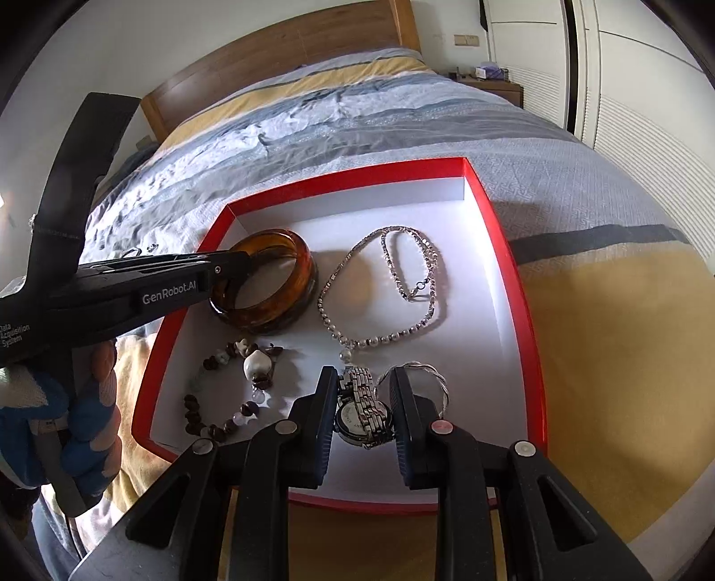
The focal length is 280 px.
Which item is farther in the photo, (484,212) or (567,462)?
(484,212)

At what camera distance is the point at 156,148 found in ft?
4.298

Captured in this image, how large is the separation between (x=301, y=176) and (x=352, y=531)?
1.037 feet

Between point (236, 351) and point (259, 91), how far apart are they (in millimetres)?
1414

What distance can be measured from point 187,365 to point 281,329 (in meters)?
0.074

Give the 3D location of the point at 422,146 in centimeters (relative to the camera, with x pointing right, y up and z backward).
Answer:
(6.6, 18.0, -27.2)

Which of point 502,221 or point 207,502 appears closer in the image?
point 207,502

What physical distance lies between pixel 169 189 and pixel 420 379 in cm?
67.8

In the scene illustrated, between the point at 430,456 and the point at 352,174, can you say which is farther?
the point at 352,174

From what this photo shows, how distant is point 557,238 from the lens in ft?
0.511

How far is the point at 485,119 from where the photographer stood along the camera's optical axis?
323 mm

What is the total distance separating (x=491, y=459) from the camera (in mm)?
65

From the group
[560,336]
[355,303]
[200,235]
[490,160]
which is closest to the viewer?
[560,336]

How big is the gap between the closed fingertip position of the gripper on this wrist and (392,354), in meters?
0.021

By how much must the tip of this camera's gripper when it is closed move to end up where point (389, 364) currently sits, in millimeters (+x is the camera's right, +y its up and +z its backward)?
(12, 6, -8)

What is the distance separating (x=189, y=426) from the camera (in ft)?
0.437

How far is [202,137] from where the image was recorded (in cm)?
88.1

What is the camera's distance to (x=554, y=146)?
239mm

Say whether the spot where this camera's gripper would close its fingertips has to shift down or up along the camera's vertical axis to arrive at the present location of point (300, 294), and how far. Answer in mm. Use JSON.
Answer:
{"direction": "up", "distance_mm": 42}

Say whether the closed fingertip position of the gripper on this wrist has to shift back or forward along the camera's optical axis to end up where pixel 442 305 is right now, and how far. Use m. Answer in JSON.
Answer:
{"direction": "forward", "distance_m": 0.022}

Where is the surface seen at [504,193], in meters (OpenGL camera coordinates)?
(0.118, 0.092, -0.195)

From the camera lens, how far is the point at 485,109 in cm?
36.4

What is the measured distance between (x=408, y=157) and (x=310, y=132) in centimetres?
27.0

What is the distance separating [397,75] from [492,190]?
1.054 meters

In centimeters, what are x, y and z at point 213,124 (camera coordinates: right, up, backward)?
(-72.7, 86.8, -97.5)

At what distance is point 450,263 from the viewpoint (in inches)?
6.53

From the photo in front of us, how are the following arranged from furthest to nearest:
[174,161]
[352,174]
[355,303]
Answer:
[174,161] → [352,174] → [355,303]
